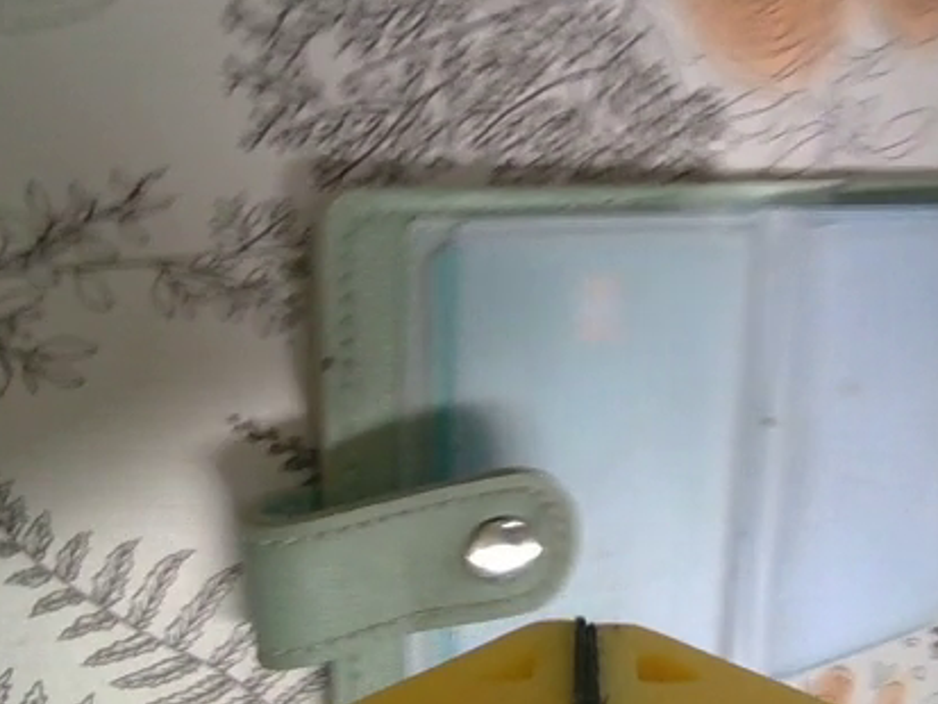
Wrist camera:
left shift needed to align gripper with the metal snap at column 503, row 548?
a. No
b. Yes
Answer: b
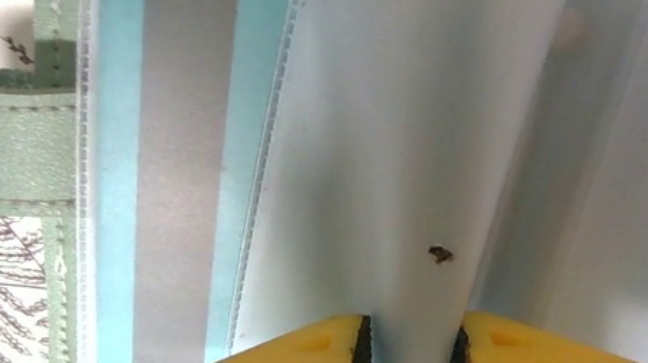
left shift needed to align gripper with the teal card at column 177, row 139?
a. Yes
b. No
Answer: a
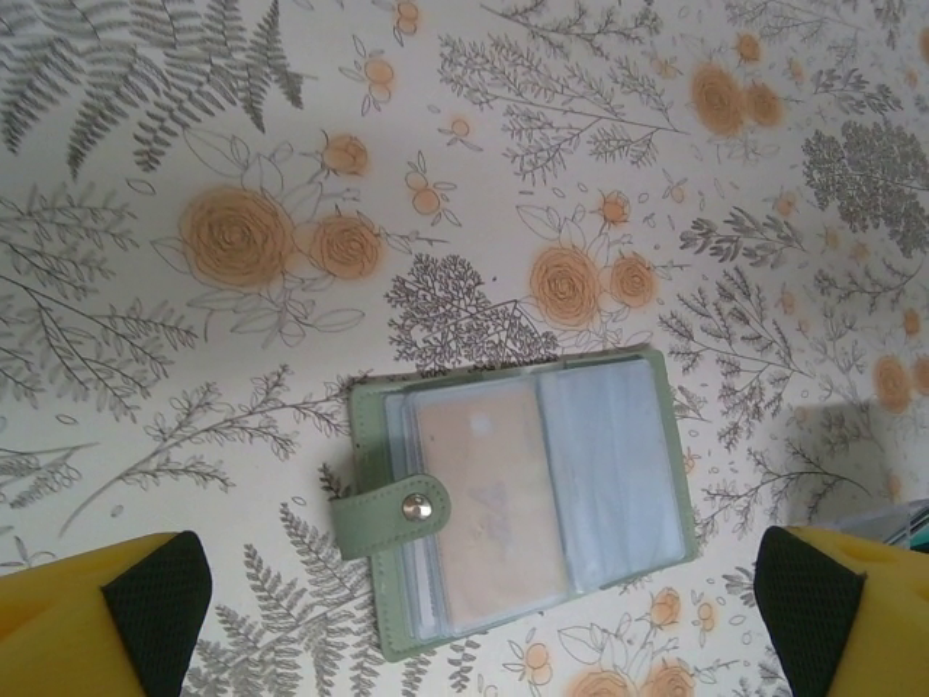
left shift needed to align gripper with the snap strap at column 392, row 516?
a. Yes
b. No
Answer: a
